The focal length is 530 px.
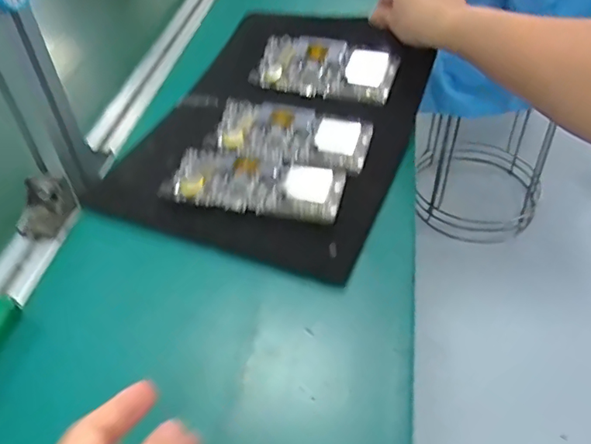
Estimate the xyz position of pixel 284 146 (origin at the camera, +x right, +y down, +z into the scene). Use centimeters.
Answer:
(-1.1, -7.2, 50.3)

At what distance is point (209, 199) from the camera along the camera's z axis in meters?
0.450

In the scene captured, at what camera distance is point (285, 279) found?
1.344 feet

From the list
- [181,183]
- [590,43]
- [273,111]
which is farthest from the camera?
[273,111]

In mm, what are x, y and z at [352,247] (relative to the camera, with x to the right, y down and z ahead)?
(46, 20, 426)

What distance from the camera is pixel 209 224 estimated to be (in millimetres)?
438

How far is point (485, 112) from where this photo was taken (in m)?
1.051

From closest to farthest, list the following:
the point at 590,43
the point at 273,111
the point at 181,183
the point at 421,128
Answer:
the point at 590,43 < the point at 181,183 < the point at 273,111 < the point at 421,128

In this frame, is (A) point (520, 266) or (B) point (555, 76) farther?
(A) point (520, 266)

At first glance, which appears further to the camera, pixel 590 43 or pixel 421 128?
pixel 421 128

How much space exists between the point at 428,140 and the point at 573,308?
62.2 cm

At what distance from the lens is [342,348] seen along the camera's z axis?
37.4 centimetres

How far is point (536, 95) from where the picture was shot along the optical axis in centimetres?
41.9

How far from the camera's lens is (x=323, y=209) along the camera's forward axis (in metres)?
0.442

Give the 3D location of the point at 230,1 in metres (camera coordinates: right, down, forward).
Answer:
(-0.088, -0.302, 0.722)

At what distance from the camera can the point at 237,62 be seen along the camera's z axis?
1.925 feet

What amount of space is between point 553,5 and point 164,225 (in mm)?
793

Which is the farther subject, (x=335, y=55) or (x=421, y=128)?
(x=421, y=128)

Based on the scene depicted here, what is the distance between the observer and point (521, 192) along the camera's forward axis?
56.66 inches

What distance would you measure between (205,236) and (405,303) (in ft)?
0.549

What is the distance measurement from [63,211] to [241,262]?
168mm

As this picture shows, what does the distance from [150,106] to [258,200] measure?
0.194 m

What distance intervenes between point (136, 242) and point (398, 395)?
0.772ft
